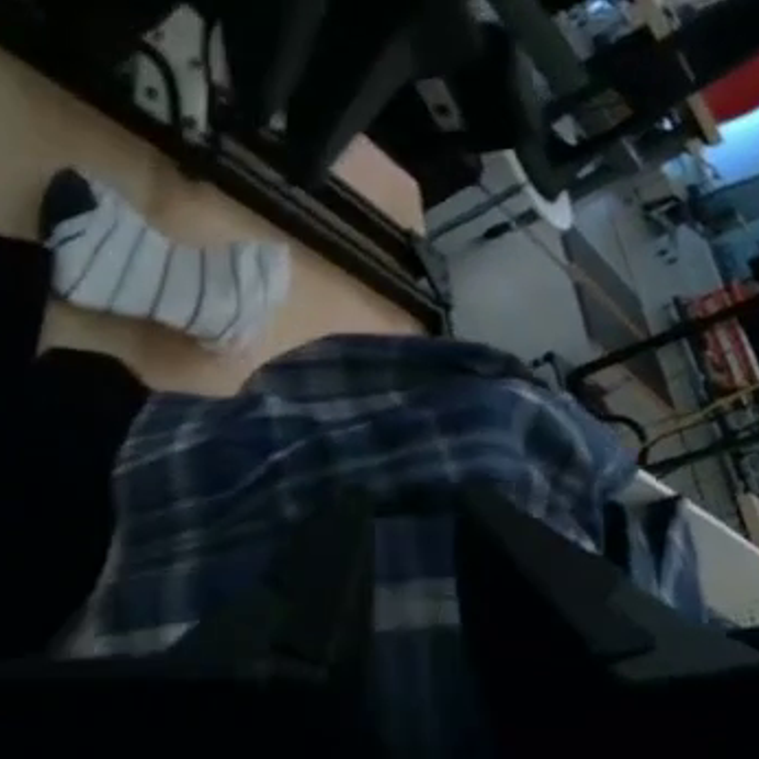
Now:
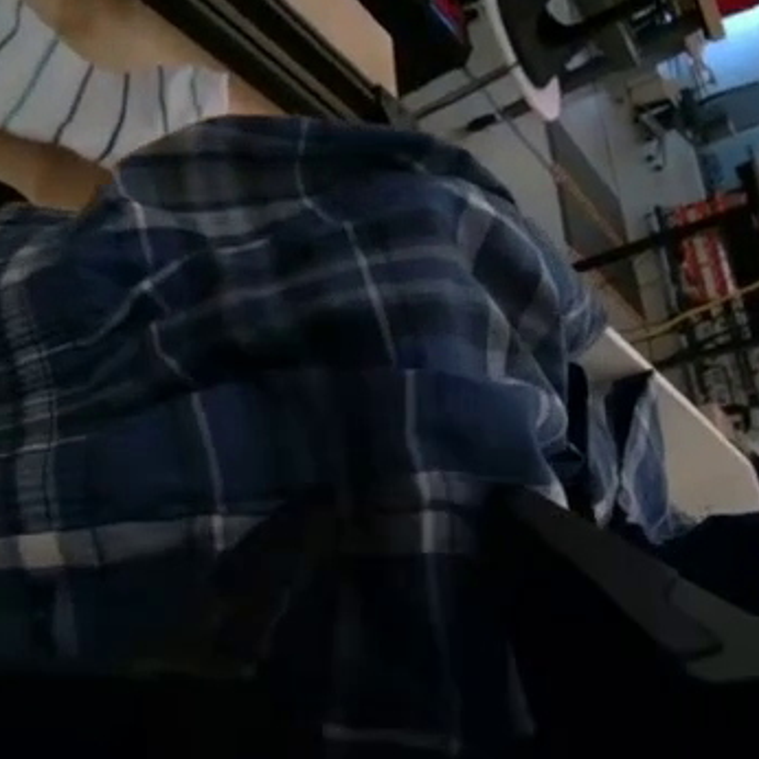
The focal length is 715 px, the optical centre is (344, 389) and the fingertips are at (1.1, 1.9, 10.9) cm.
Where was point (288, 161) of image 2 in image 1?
[383, 366]
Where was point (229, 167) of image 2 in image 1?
[339, 371]
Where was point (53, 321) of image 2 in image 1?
[207, 479]
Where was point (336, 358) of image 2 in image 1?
[420, 512]
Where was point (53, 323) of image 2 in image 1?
[207, 481]
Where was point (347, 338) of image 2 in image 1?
[428, 499]
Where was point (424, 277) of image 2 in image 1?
[487, 456]
